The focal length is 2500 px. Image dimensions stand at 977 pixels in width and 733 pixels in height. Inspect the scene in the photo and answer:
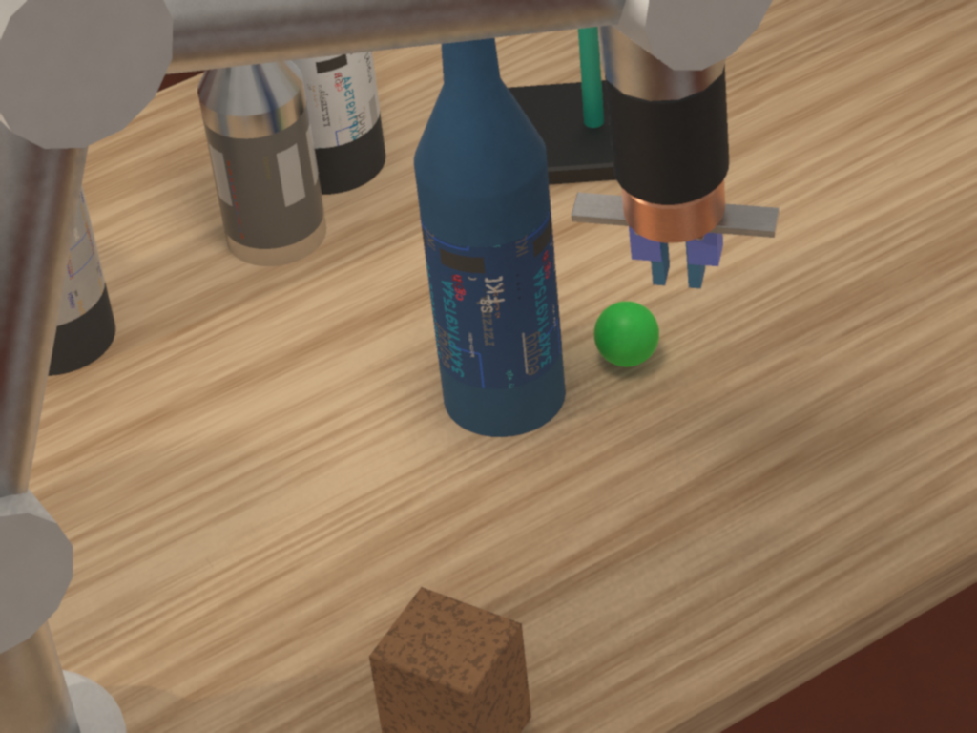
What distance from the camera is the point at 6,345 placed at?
44.57 inches

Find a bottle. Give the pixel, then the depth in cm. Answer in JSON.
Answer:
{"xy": [263, 161], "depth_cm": 160.1}

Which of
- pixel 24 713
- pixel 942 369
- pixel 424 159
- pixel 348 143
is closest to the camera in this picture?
pixel 24 713

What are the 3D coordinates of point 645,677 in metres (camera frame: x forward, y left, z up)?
(1.370, -0.086, -0.170)

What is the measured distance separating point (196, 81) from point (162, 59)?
751 millimetres

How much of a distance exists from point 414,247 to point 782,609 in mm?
401

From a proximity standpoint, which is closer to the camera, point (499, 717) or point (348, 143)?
point (499, 717)

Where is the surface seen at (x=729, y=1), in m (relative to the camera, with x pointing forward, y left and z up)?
(1.248, -0.120, 0.182)

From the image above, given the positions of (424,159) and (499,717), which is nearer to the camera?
(499,717)

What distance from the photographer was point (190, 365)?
62.68 inches

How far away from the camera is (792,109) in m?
1.741

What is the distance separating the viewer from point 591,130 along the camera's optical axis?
171.7 cm

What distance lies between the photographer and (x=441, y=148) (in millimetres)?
1394

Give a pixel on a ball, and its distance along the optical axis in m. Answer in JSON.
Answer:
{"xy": [626, 333], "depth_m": 1.529}

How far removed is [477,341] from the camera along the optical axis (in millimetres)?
1469

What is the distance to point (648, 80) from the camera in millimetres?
1288

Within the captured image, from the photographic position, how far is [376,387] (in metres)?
1.562

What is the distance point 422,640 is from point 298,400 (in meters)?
0.299

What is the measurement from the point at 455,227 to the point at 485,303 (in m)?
0.057
